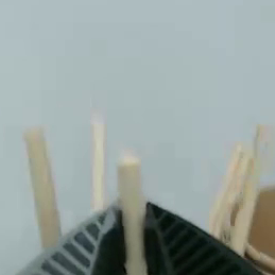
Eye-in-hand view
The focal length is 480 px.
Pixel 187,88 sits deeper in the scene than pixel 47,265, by 332 mm.
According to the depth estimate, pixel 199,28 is 415 mm from the camera.
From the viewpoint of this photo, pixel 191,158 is 463 mm away.
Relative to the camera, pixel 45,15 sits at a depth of 353 mm.
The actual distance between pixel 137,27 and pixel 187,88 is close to 77 mm.
